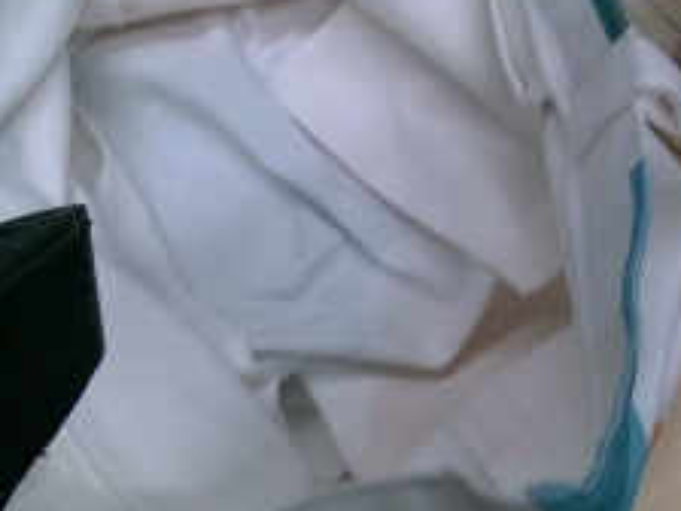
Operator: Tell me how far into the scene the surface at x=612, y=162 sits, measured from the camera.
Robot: 16.9 cm
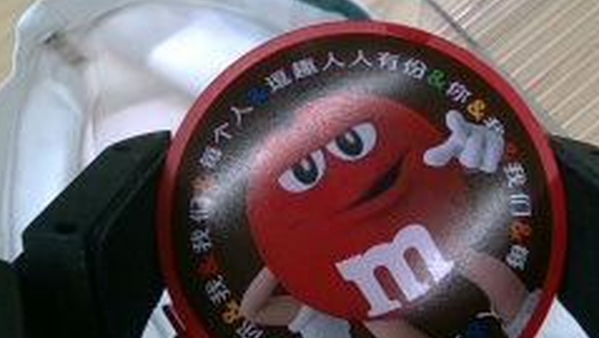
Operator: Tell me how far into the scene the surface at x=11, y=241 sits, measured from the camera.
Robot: 26.7 cm
